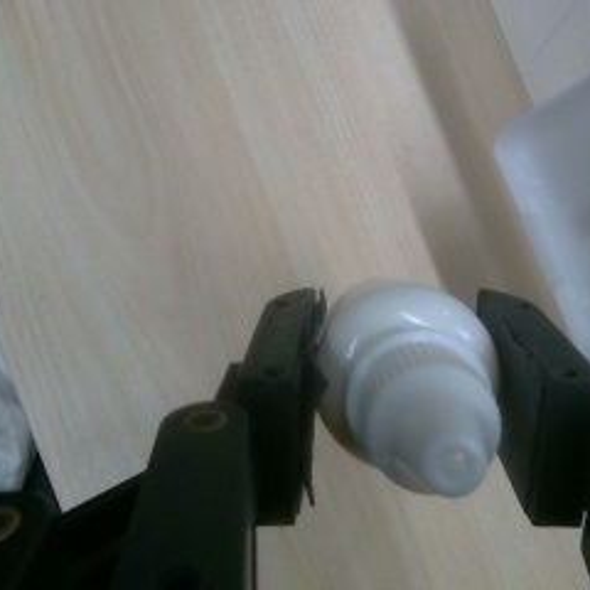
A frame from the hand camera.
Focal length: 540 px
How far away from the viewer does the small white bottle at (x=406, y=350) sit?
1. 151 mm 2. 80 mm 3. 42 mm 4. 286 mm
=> 2
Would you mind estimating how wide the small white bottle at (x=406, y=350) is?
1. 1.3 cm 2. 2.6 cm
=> 2
